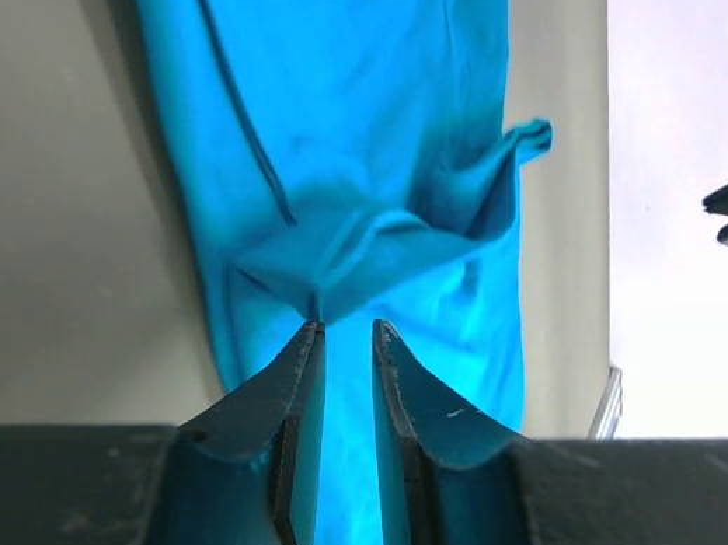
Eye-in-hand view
Give me the depth of point (72, 11). Answer in cm. A rough figure will do. Format: JSON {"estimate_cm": 11}
Need depth of point (6, 23) from the camera. Answer in cm. A rough figure will do. Format: JSON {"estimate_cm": 10}
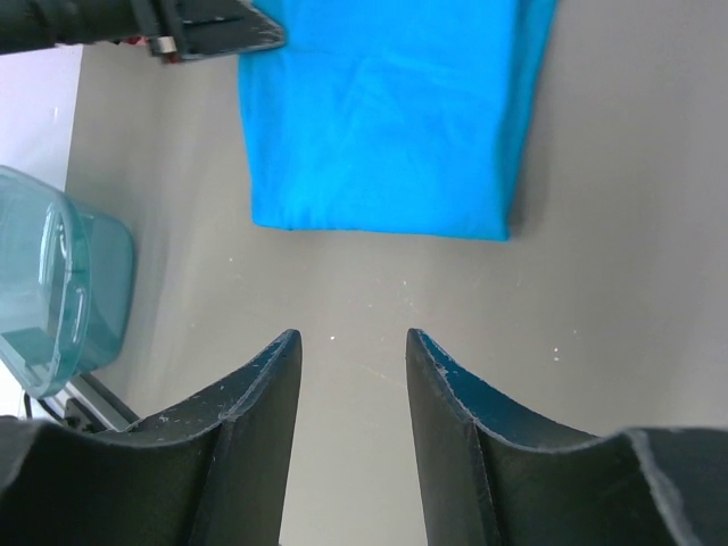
Give me the depth of point (410, 99). Answer in cm. A rough figure will do. Format: JSON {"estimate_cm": 29}
Need depth of point (515, 423) from the camera. Answer in cm. A rough figure will do. Format: JSON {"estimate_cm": 8}
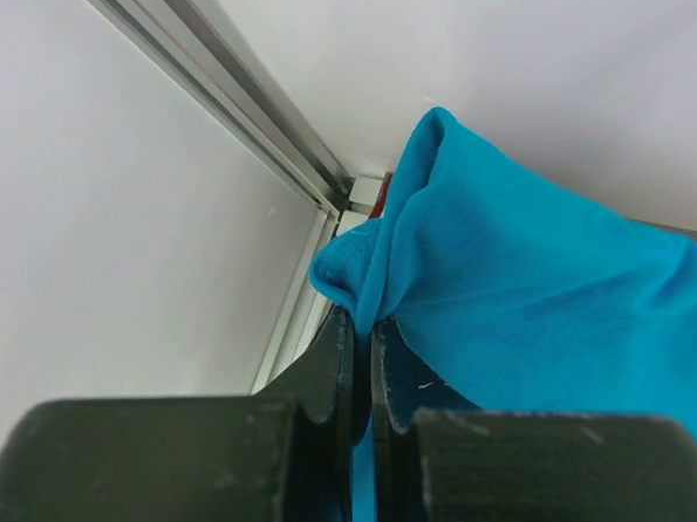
Give me the depth of point (129, 141). Answer in cm. A rough figure will do. Format: JSON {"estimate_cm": 22}
Need depth of point (282, 46) from the camera. Answer in cm. A rough figure will do. Format: JSON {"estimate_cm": 23}
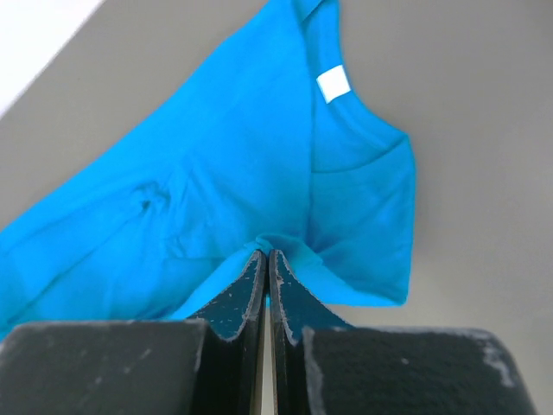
Give me the depth of point (534, 250). Answer in cm. A rough figure will do. Format: JSON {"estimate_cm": 26}
Need depth of point (8, 186) from the camera. Answer in cm. A rough figure will do. Format: JSON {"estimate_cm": 47}
